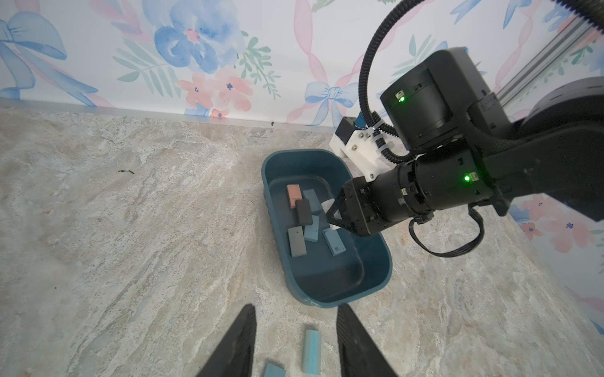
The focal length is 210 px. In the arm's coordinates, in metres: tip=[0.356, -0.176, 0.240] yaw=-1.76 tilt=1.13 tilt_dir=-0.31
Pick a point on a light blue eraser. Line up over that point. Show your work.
Light blue eraser: pixel (309, 194)
Where the gripper would land: (253, 344)
Gap right in the picture ~ 0.076 m
Gap up in the picture ~ 0.222 m
Picture right, in the arm's axes = (cos(yaw), sin(yaw)) = (cos(-1.76), sin(-1.76)) = (-0.188, -0.982)
Picture up, in the arm's axes = (-sin(yaw), cos(yaw)) = (0.982, -0.188)
Move = gap right * picture right + gap up * picture up = 0.076 * (-0.188, -0.982) + 0.222 * (0.982, -0.188) = (0.204, -0.116) m
Target = tip + move = (0.356, -0.176) + (0.204, -0.116) = (0.560, -0.292) m
Length of the move = sqrt(0.204**2 + (-0.116)**2) = 0.235 m
Lined up before moving (within 0.02 m)? 0.235 >= 0.02, so no
